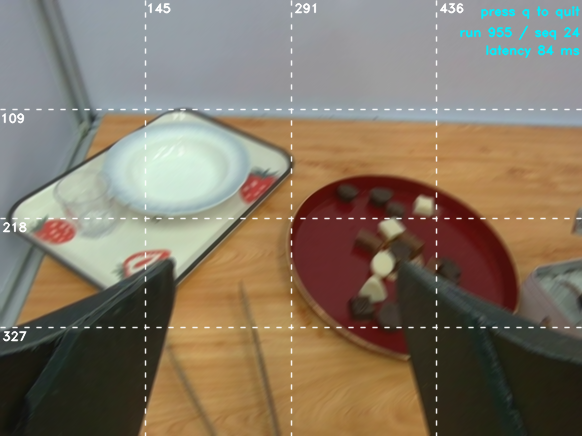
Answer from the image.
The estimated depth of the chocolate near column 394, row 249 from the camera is 52 centimetres.
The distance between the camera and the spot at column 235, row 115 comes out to 76 centimetres.
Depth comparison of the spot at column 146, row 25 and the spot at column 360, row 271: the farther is the spot at column 146, row 25.
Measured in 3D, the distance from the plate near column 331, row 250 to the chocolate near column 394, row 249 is 8 centimetres.
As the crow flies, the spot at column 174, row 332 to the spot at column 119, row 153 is 29 centimetres.
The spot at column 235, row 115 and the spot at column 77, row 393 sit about 72 centimetres from each other.
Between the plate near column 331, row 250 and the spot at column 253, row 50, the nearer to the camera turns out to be the plate near column 331, row 250.
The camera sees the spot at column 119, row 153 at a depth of 57 centimetres.
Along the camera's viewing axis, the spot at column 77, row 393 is 8 centimetres out.
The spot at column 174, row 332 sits 44 centimetres from the camera.
